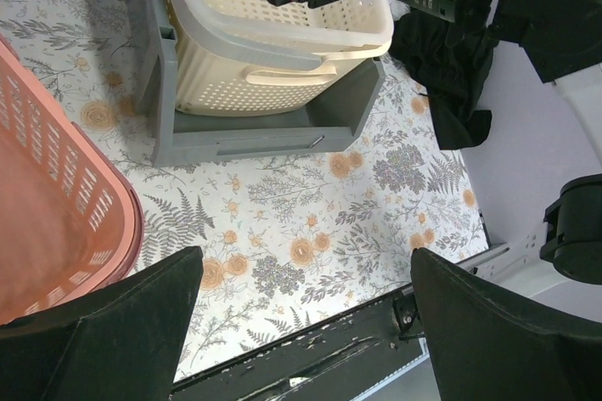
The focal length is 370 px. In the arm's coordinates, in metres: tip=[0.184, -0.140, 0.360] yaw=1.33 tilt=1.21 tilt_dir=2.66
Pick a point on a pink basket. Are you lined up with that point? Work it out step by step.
Pink basket: pixel (47, 220)
Going straight down, the gripper lands at: (154, 289)
Offset right in the image ≈ -0.119 m
Offset up in the image ≈ 0.070 m
Image right, in the arm's axes = (cos(yaw), sin(yaw)) = (cos(1.33), sin(1.33)) = (0.238, 0.971)
Image up, in the arm's axes = (-sin(yaw), cos(yaw)) = (-0.971, 0.238)
Move = offset right * image right + offset up * image up = -0.119 * (0.238, 0.971) + 0.070 * (-0.971, 0.238) = (-0.096, -0.099) m
Target = tip + move = (0.184, -0.140) + (-0.096, -0.099) = (0.088, -0.239) m
Length of the move = sqrt((-0.096)^2 + (-0.099)^2) = 0.138 m
Lined up (within 0.02 m)? 0.138 >= 0.02, so no
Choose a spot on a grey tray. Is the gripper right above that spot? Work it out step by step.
Grey tray: pixel (317, 129)
Going straight down, the gripper lands at: (154, 289)
Offset right in the image ≈ 0.175 m
Offset up in the image ≈ 0.221 m
Image right, in the arm's axes = (cos(yaw), sin(yaw)) = (cos(1.33), sin(1.33)) = (0.238, 0.971)
Image up, in the arm's axes = (-sin(yaw), cos(yaw)) = (-0.971, 0.238)
Move = offset right * image right + offset up * image up = 0.175 * (0.238, 0.971) + 0.221 * (-0.971, 0.238) = (-0.173, 0.223) m
Target = tip + move = (0.184, -0.140) + (-0.173, 0.223) = (0.011, 0.083) m
Length of the move = sqrt((-0.173)^2 + 0.223^2) = 0.282 m
Lined up (within 0.02 m)? 0.282 >= 0.02, so no
